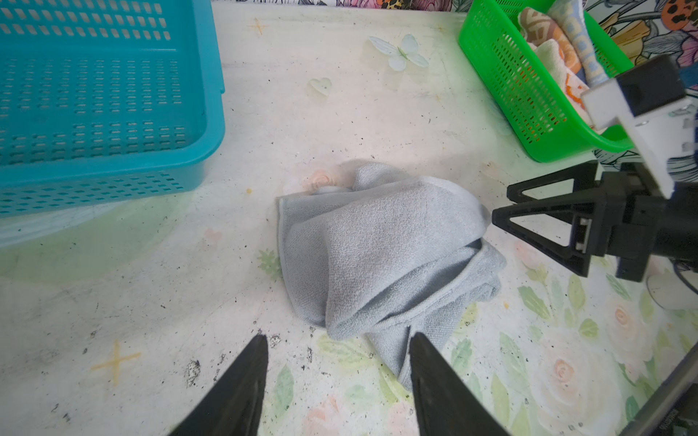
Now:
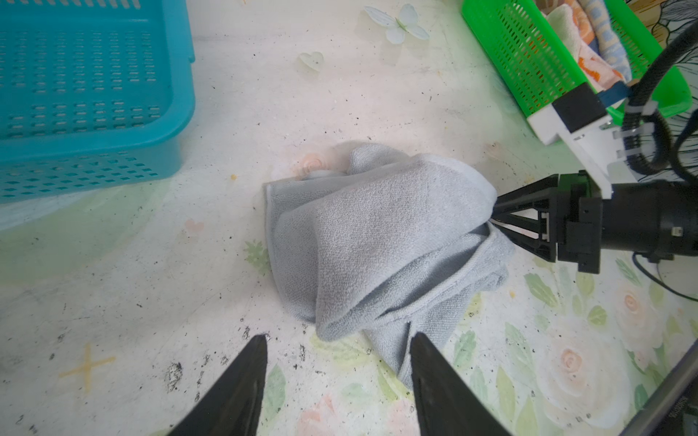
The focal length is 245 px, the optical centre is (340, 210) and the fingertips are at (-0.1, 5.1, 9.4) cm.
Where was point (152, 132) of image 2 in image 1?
[190, 154]
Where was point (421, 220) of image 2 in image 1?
[420, 234]
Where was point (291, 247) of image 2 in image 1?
[302, 255]
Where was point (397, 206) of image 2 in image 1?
[399, 221]
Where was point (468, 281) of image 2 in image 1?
[463, 290]
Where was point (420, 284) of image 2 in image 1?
[419, 292]
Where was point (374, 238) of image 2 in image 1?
[379, 248]
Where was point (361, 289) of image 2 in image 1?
[367, 293]
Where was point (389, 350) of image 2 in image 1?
[390, 354]
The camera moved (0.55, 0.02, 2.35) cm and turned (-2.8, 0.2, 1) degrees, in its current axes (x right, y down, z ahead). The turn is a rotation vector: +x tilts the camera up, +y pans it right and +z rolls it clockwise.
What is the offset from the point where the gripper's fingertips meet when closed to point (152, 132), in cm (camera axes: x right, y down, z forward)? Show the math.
In image 1: (190, 154)
Lens distortion: small
Without the rotation = (190, 154) rotated by (2.8, -0.2, -1) degrees = (186, 144)
Disparity in x = 186 − 152 = 34 px
Pixels from centre = 186 − 340 = -154 px
Depth = (focal length × move right − pixels from centre × move ahead) / disparity = (245 × 0.55 − (-154) × 2.35) / 34 = (134.75 − (-361.9)) / 34 = 496.65 / 34 = 14.6 cm
Right of the camera ≈ -11.2 cm
Down from the camera ≈ -4.3 cm
From the fingertips = (right, down, depth) − fingertips = (-11.2, -4.3, 14.6) − (-0.1, 5.1, 9.4) = (-11.1, -9.4, 5.2) cm
Between the fingers? no
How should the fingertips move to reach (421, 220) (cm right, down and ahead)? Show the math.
In image 1: (420, 234)
Lens distortion: small
Without the rotation = (420, 234) rotated by (2.8, -0.2, -1) degrees = (419, 221)
Disparity in x = 419 − 421 = -2 px, too small to triangulate
Depth ≈ 18.9 cm
Right of the camera = (x − centre x) × depth / focal length = (421 − 340) × 18.9 / 245 = 6.2 cm
Down from the camera = (y − centre y) × depth / focal length = (220 − 210) × 18.9 / 245 = 0.8 cm
From the fingertips = (right, down, depth) − fingertips = (6.2, 0.8, 18.9) − (-0.1, 5.1, 9.4) = (6.3, -4.3, 9.5) cm
Between the fingers? no
